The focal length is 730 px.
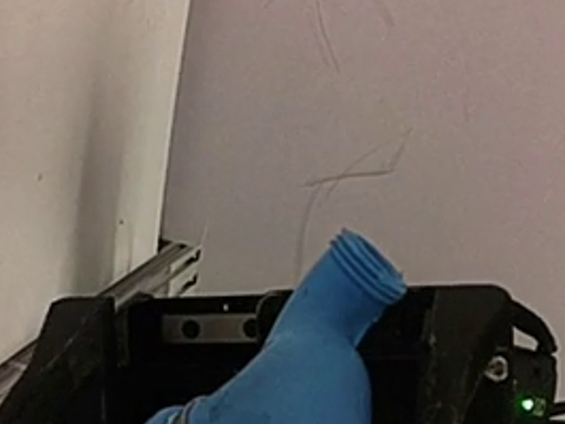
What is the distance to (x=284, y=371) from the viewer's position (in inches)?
5.27

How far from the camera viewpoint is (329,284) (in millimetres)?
154

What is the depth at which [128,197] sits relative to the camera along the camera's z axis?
0.658 m

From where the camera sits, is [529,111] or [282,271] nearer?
[529,111]

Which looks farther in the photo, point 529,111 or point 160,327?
point 529,111

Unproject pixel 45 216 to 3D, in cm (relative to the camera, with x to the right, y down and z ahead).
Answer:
(-17.6, 0.0, 52.4)

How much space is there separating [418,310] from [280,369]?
0.215ft

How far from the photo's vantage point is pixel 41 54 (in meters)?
0.468

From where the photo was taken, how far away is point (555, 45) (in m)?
0.630

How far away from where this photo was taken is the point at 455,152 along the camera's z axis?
0.680m

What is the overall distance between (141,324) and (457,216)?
52.0cm

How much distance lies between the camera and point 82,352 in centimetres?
18.2

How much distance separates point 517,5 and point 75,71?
0.392 metres

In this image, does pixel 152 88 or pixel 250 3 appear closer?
pixel 152 88

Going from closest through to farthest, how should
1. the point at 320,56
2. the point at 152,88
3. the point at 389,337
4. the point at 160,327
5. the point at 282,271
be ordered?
the point at 389,337 < the point at 160,327 < the point at 152,88 < the point at 320,56 < the point at 282,271

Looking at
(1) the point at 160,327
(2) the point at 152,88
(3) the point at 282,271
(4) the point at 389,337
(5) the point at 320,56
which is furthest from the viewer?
(3) the point at 282,271

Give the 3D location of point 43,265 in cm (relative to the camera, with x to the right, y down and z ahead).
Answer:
(-18.2, 3.8, 53.3)

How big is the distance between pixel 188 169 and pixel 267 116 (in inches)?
4.08

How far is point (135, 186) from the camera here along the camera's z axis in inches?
26.23

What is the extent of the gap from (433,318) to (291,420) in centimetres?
6.4

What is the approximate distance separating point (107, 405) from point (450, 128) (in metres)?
0.547

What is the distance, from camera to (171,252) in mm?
760

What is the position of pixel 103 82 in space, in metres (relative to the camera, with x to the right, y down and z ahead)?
(-0.142, -0.105, 0.562)
